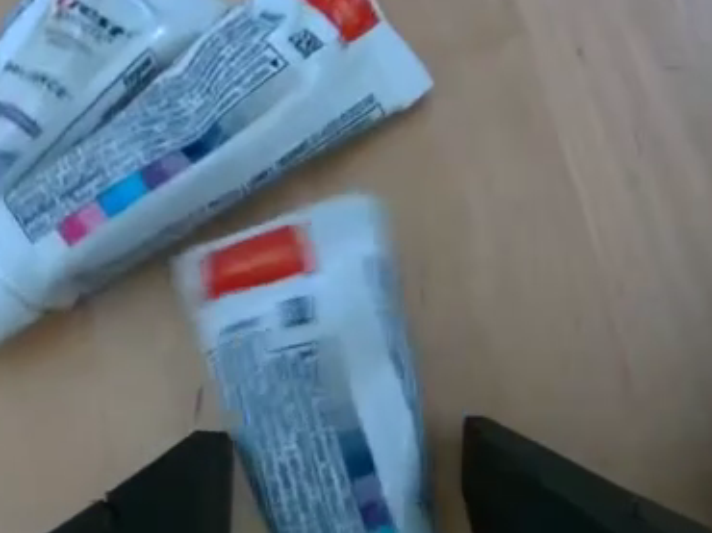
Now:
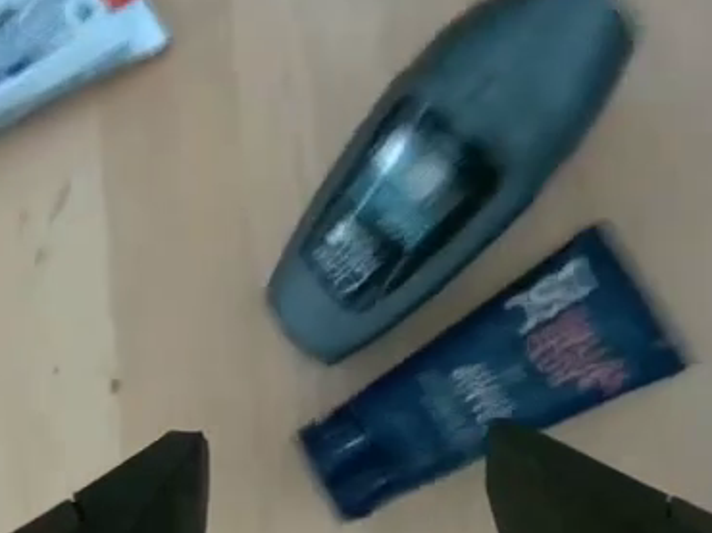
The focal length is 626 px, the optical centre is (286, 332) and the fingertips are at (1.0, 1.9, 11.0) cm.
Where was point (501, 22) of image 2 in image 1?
out of view
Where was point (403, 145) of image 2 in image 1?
out of view
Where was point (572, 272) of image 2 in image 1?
out of view
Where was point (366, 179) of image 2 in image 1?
out of view
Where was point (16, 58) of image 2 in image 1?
[195, 130]
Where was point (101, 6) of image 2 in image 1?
[332, 33]
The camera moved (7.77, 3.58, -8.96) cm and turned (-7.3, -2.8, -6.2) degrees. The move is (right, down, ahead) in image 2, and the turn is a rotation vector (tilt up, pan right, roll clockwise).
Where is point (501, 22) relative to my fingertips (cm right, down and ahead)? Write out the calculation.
In image 1: out of view, so can't triangulate
Depth ≈ 15.3 cm
Right of the camera = (x − centre x) × depth ÷ focal length = (501 − 286) × 15.3 ÷ 626 = 5.3 cm
Down from the camera = (y − centre y) × depth ÷ focal length = (22 − 332) × 15.3 ÷ 626 = -7.6 cm
Offset = (right, down, depth) − fingertips = (5.3, -7.6, 15.3) − (1.0, 1.9, 11.0) = (4.3, -9.5, 4.3) cm
Between the fingers? no
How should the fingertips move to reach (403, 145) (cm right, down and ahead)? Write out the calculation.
In image 1: out of view, so can't triangulate
Depth ≈ 15.6 cm
Right of the camera = (x − centre x) × depth ÷ focal length = (403 − 286) × 15.6 ÷ 626 = 2.9 cm
Down from the camera = (y − centre y) × depth ÷ focal length = (145 − 332) × 15.6 ÷ 626 = -4.7 cm
Offset = (right, down, depth) − fingertips = (2.9, -4.7, 15.6) − (1.0, 1.9, 11.0) = (1.9, -6.6, 4.6) cm
Between the fingers? no
